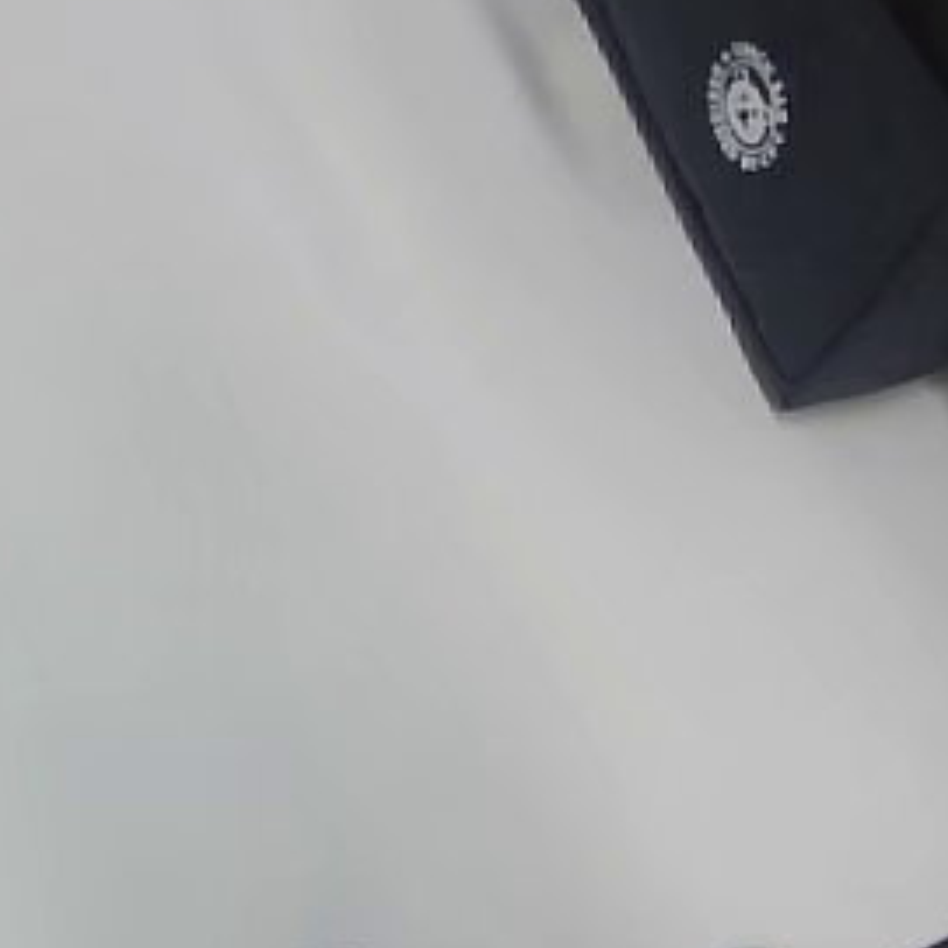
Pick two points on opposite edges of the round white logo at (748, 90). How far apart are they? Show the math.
Actual size ≈ 3.5 cm
Opposite edges: (748, 43), (748, 169)
Size in pixels = 169 − 43 = 126 px
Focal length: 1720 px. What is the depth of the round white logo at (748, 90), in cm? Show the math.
Distance from the camera = focal length × actual size / size in pixels = 1720 × 3.5 / 126 = 47.8 cm
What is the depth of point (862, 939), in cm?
48.4
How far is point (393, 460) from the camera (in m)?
0.522
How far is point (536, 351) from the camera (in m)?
0.537
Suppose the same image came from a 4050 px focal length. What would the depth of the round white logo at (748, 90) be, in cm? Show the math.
Distance from the camera = focal length × actual size / size in pixels = 4050 × 3.5 / 126 = 112.5 cm
